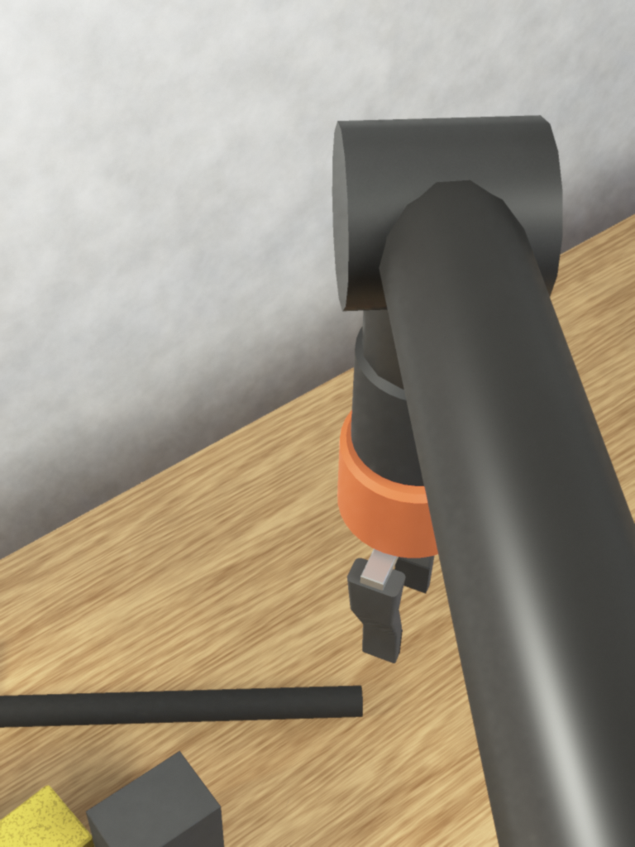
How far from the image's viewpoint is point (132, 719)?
1.051 metres

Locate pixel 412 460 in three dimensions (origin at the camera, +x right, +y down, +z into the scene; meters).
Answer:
(0.040, 0.015, 0.559)

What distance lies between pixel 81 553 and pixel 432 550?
62.9 centimetres

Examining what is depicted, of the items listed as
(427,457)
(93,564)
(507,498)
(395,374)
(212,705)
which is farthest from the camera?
(93,564)

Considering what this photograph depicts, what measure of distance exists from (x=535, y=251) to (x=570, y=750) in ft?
0.744

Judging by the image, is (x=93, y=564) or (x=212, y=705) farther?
(x=93, y=564)

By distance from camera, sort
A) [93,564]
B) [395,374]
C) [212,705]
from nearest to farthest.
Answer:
1. [395,374]
2. [212,705]
3. [93,564]

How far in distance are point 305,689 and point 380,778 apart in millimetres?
90

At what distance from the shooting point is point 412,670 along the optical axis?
43.42 inches

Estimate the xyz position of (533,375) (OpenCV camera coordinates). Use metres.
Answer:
(0.061, -0.014, 0.376)

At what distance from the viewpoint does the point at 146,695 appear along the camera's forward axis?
1056mm

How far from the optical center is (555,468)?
345 millimetres

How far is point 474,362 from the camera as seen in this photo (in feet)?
1.258

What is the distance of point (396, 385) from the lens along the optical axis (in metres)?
0.532

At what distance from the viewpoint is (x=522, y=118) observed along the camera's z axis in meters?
0.483

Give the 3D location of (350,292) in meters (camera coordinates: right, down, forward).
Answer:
(0.012, -0.046, 0.474)

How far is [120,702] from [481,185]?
69.5cm

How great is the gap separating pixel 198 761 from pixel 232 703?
5.2 cm

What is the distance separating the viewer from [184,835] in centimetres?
92.1

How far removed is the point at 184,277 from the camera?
4.595ft

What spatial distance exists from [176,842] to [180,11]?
0.697 meters

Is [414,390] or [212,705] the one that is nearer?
[414,390]
